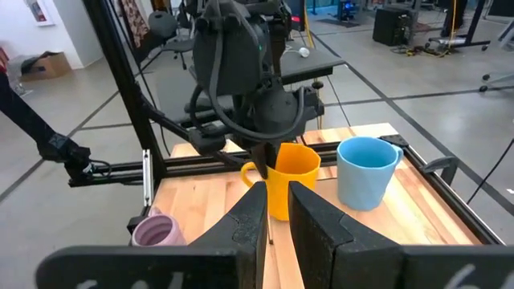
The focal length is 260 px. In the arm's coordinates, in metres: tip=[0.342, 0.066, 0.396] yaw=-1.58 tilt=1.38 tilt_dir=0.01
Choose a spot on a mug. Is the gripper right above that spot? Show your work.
Mug: pixel (279, 186)
Spot straight below the gripper: below the image
Offset right in the image: about 0.007 m
Offset up in the image: about 0.212 m
Image right, in the arm's axes = (cos(yaw), sin(yaw)) = (cos(-1.58), sin(-1.58)) = (-0.009, -1.000)
Image up, in the arm's axes = (-sin(yaw), cos(yaw)) = (1.000, -0.009)
Move = offset right * image right + offset up * image up = 0.007 * (-0.009, -1.000) + 0.212 * (1.000, -0.009) = (0.212, -0.009) m
New position = tip + move = (0.342, 0.066) + (0.212, -0.009) = (0.554, 0.057) m
Distance to move = sqrt(0.212^2 + (-0.009)^2) = 0.212 m
Lined up (within 0.02 m)? 0.212 >= 0.02, so no
